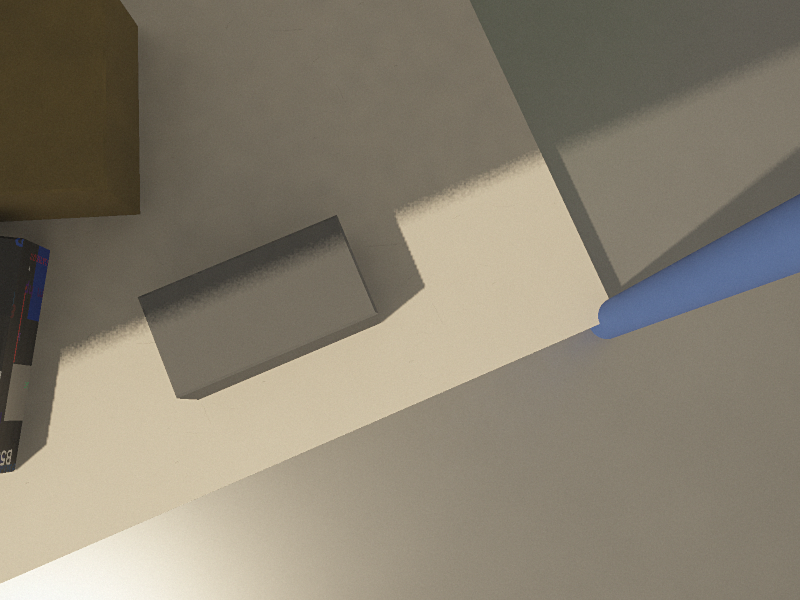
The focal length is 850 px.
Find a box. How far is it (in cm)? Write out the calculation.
Pixel: (259, 310)
Opposite edges: (159, 352), (358, 269)
Span in pixels = √((358 − 159)² + (352 − 269)²) = 216 px
Actual span ≈ 6.6 cm
Distance from the camera = focal length × actual span ÷ span in pixels = 850 × 6.6 ÷ 216 = 26.0 cm
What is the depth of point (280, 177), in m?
0.30
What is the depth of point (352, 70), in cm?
30.3
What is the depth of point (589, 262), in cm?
29.3
